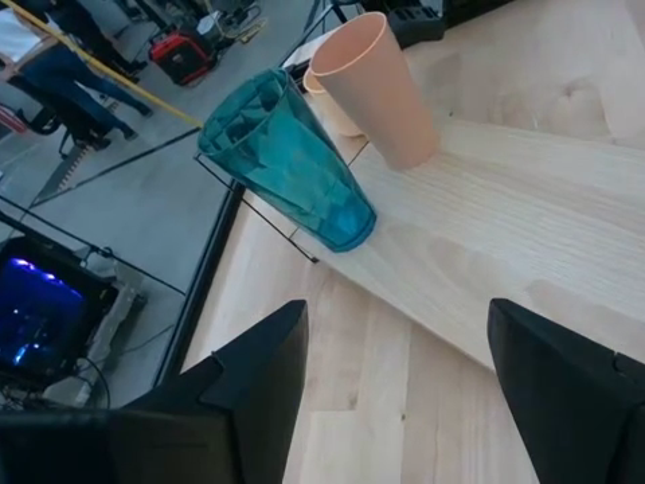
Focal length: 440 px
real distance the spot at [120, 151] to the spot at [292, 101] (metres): 4.2
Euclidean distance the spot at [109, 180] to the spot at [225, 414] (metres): 4.1
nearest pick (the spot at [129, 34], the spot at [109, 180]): spot at [109, 180]
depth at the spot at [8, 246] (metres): 2.0
